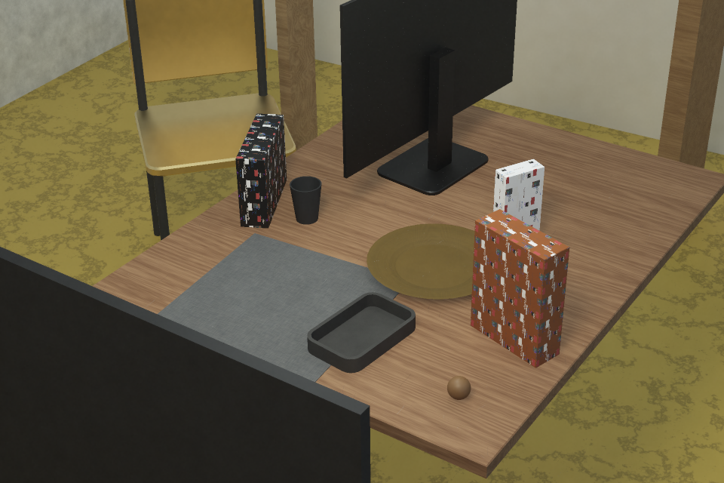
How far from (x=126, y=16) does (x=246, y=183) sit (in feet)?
4.474

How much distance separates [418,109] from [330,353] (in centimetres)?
69.9

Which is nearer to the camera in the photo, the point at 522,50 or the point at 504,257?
the point at 504,257

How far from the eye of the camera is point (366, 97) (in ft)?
7.859

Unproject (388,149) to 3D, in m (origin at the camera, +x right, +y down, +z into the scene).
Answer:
(0.055, -0.194, 2.517)

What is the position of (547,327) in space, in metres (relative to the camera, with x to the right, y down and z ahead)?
(0.315, 0.147, 2.045)

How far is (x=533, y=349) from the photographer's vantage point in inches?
81.19

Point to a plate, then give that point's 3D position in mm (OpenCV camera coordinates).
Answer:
(424, 260), at (124, 38, 2356)

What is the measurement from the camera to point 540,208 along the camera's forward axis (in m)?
2.380

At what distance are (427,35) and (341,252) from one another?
1.607ft

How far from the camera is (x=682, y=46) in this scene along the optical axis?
3.588 meters

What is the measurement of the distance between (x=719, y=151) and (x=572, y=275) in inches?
91.45

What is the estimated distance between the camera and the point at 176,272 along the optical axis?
2.342 metres

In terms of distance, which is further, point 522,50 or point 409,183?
point 522,50

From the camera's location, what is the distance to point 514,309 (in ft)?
6.771

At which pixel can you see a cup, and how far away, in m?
(306,198), 2.444 m

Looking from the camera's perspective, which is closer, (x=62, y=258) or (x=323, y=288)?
(x=323, y=288)

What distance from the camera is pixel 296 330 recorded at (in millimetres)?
2173

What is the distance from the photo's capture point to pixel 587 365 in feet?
11.075
